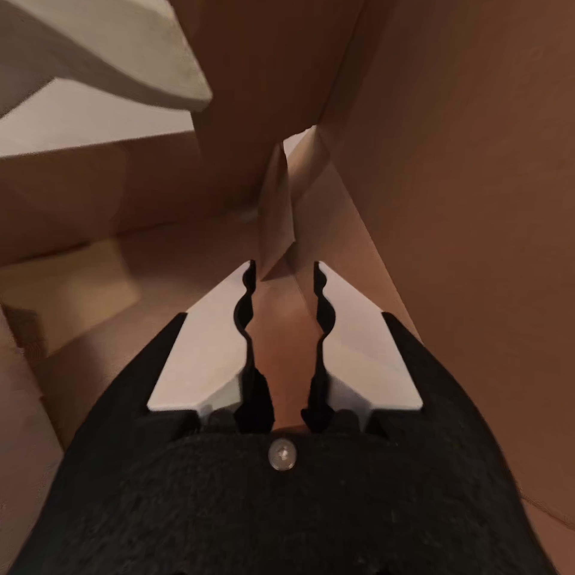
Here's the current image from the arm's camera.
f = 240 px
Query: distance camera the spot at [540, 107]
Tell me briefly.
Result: 80 millimeters or so.
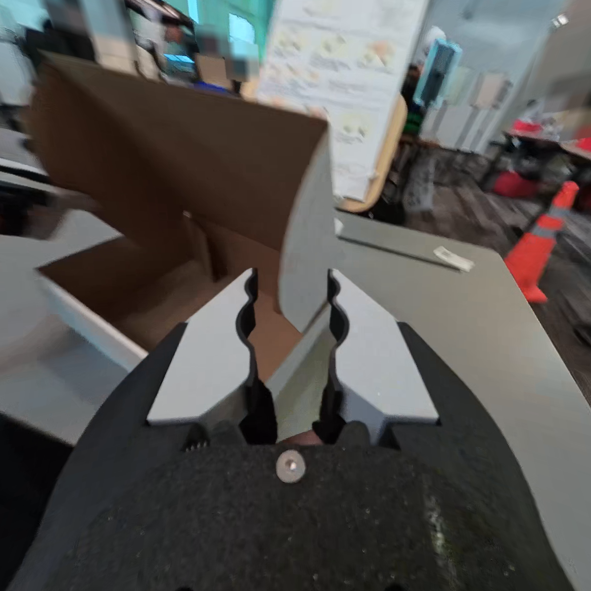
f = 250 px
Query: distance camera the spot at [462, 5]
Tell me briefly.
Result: 4172 millimeters or so.
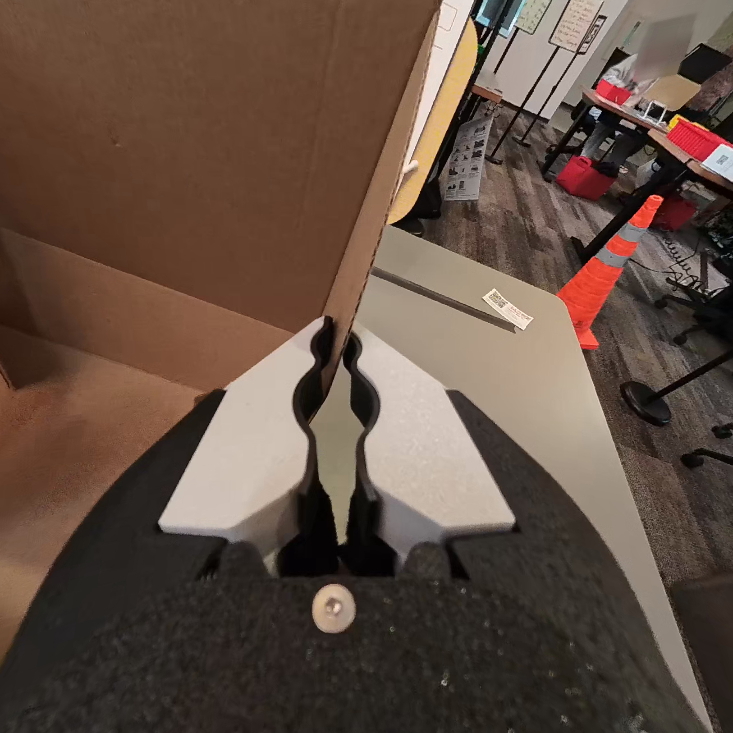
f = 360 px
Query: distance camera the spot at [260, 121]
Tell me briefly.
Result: 141 millimeters or so.
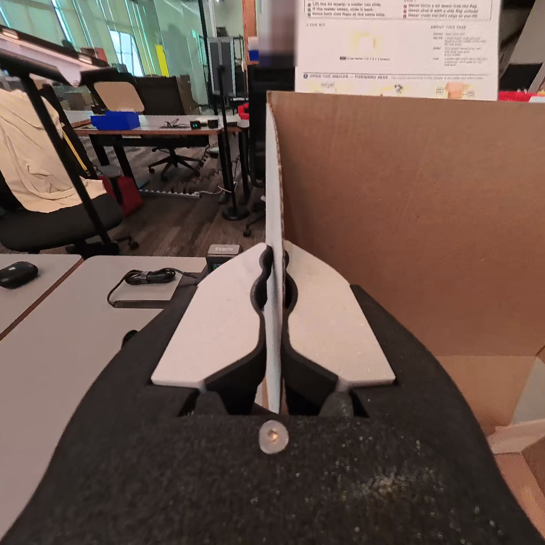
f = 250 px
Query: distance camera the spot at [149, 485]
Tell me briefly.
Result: 45 millimeters or so.
